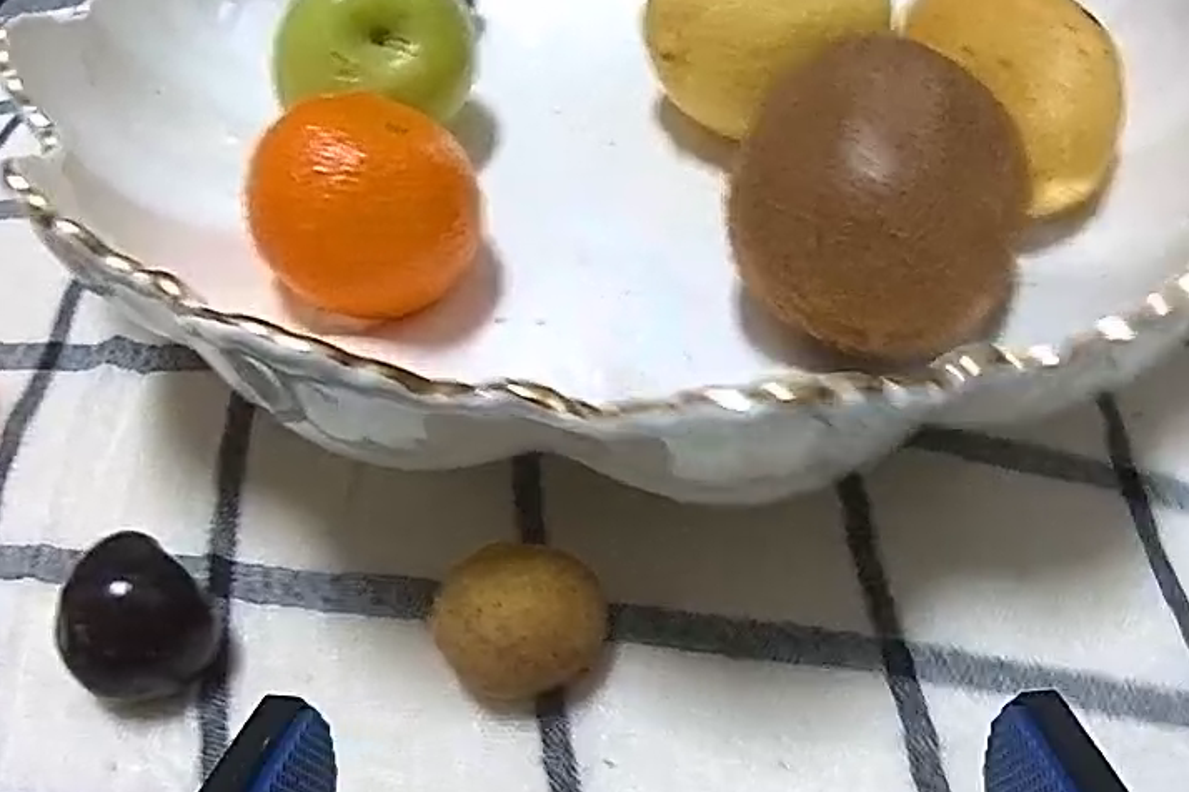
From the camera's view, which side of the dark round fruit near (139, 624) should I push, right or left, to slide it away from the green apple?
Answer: right
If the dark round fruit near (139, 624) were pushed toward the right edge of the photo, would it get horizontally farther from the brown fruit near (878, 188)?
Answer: no
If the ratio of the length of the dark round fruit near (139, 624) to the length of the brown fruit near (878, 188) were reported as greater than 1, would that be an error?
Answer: yes
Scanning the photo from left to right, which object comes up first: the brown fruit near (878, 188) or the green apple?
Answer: the green apple
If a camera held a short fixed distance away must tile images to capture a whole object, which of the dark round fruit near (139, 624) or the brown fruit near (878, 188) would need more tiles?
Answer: the brown fruit
